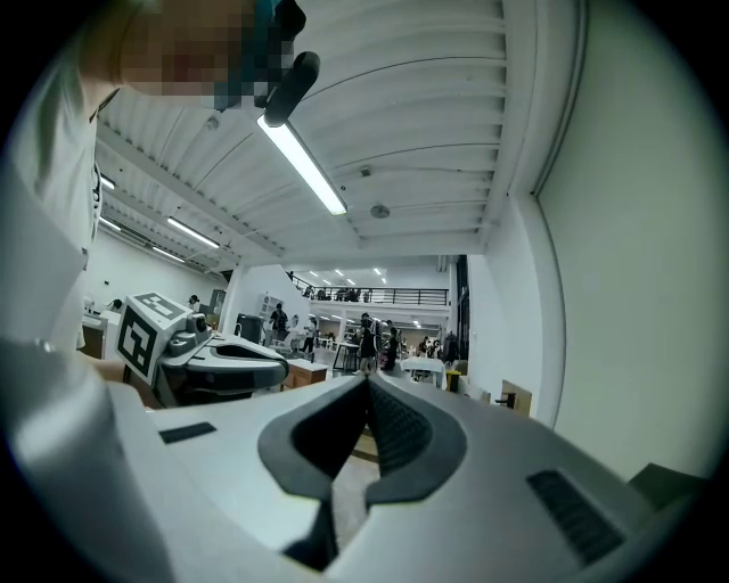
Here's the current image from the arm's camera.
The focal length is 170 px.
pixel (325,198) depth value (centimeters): 156
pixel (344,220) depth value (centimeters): 236
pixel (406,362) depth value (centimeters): 243
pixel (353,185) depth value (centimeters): 178
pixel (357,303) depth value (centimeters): 488
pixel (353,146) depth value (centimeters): 131
